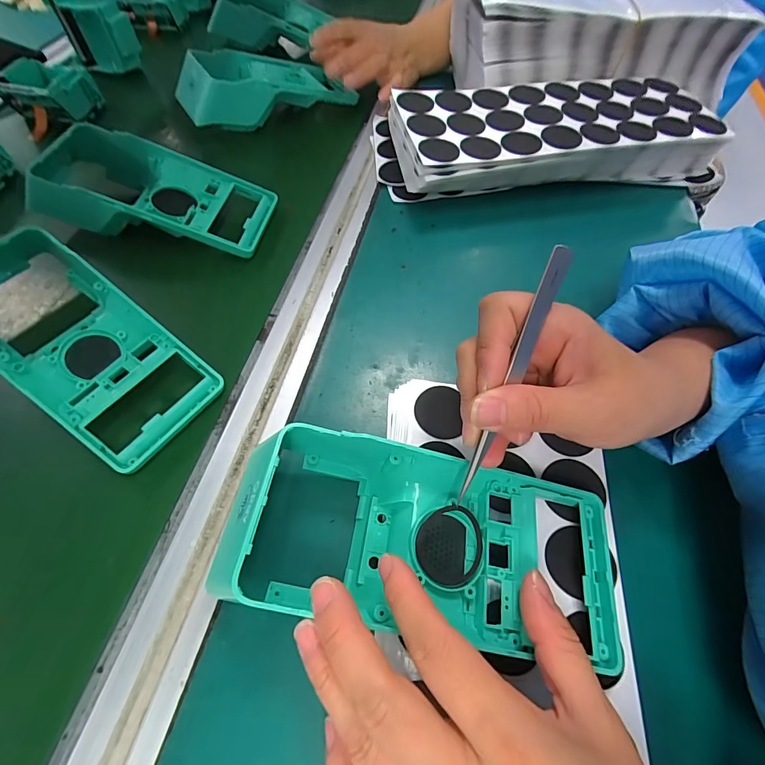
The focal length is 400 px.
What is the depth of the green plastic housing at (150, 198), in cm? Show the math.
Edge pixels: (32, 162), (261, 237)
Actual span ≈ 20.1 cm
Span in the image = √((261 − 32)² + (237 − 162)²) = 241 px
Distance = focal length × actual span ÷ span in the image = 400 × 20.1 ÷ 241 = 33.4 cm
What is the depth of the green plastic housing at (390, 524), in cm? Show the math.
Edge pixels: (231, 508), (613, 583)
Actual span ≈ 19.6 cm
Span in the image = √((613 − 231)² + (583 − 508)²) = 389 px
Distance = focal length × actual span ÷ span in the image = 400 × 19.6 ÷ 389 = 20.2 cm
